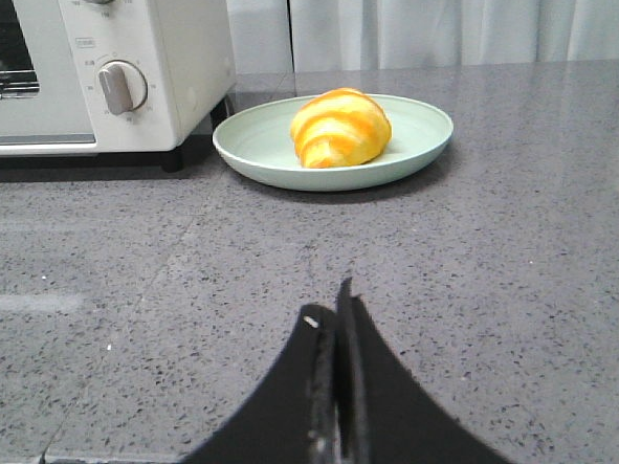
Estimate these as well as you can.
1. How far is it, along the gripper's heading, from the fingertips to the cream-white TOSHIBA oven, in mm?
317 mm
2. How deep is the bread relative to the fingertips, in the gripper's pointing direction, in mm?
288 mm
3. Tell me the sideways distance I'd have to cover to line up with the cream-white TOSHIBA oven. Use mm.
115 mm to the left
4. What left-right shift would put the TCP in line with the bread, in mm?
7 mm to the right
